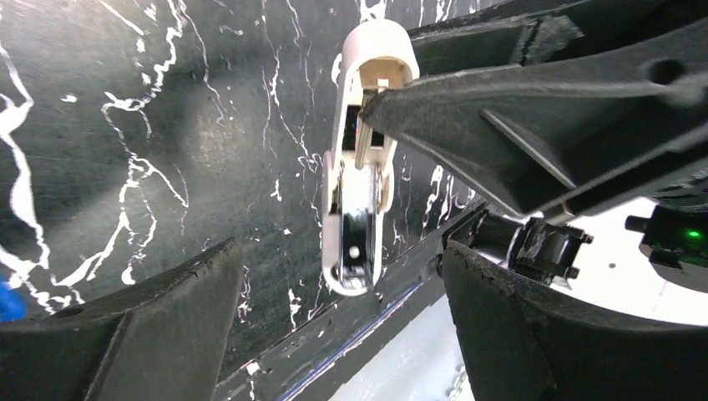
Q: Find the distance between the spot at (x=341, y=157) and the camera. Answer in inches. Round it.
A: 5 in
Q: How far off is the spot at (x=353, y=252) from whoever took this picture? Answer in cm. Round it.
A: 15 cm
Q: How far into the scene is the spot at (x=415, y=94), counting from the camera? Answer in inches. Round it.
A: 4 in
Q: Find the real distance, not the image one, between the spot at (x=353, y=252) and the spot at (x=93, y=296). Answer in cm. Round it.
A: 14 cm
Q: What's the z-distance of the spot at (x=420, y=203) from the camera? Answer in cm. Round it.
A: 40 cm
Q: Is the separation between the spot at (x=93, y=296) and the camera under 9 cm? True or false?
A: False
